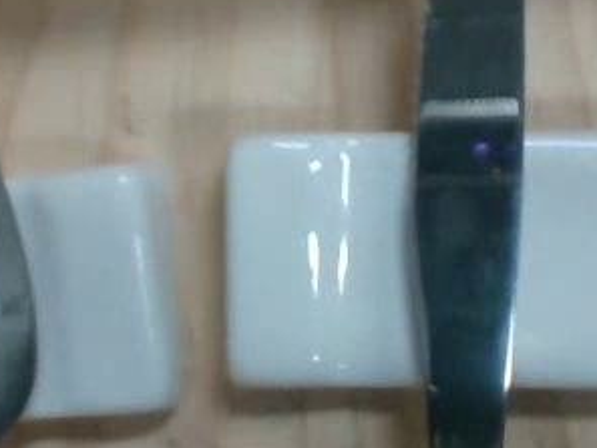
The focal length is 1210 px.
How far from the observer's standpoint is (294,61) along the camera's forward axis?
0.224 meters

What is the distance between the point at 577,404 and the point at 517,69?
61 millimetres

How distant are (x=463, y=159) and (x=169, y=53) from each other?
0.057m

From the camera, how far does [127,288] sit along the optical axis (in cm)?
21.6

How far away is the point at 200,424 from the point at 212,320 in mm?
20

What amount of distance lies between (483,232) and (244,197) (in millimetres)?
41

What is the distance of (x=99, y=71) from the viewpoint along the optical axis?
0.738 ft

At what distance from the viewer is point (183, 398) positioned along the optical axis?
0.733 feet

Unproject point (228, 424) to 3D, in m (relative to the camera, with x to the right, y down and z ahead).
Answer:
(-0.013, 0.037, 0.223)

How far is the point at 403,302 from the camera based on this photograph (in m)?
0.212

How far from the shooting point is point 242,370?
214 millimetres

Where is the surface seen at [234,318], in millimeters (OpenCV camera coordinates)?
(-11, 17, 214)

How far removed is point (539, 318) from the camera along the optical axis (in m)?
0.211

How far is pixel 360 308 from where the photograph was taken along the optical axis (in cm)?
21.3

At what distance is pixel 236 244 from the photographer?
213mm

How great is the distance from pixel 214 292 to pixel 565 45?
0.077 metres

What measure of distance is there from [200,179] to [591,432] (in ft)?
0.277

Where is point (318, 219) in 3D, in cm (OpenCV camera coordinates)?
(0.4, -0.1, 21.3)
